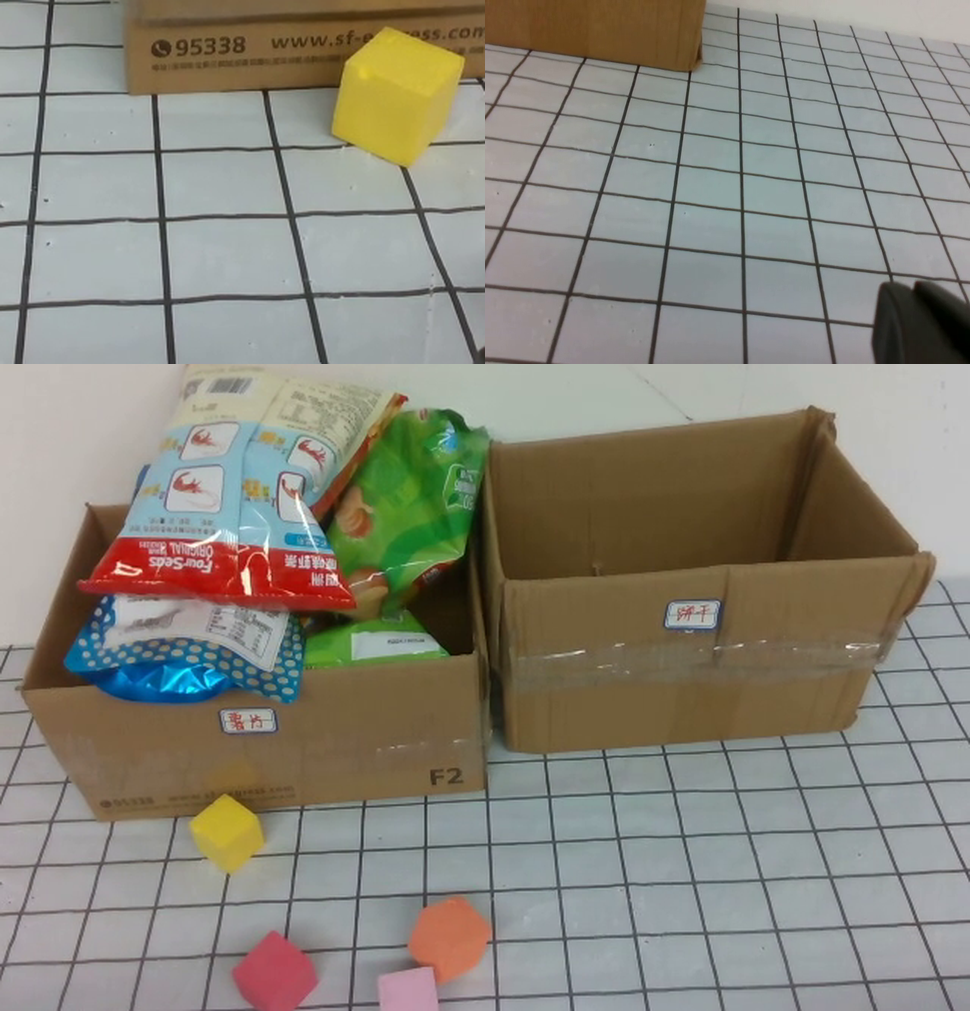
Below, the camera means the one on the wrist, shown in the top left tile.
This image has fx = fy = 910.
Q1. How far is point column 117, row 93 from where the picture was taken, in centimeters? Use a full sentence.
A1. In this image, the depth of point column 117, row 93 is roughly 40.3 centimeters.

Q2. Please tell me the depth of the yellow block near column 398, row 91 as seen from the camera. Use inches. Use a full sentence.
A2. In this image, the depth of the yellow block near column 398, row 91 is roughly 14.0 inches.

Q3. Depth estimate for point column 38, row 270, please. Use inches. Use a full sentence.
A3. In this image, the depth of point column 38, row 270 is roughly 12.6 inches.

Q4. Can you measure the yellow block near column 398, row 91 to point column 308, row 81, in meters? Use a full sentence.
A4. Between the yellow block near column 398, row 91 and point column 308, row 81, the distance is 0.062 meters.

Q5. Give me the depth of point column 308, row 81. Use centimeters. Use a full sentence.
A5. Looking through the camera, point column 308, row 81 is about 40.8 centimeters away.

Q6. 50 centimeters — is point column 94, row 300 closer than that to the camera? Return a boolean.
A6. True

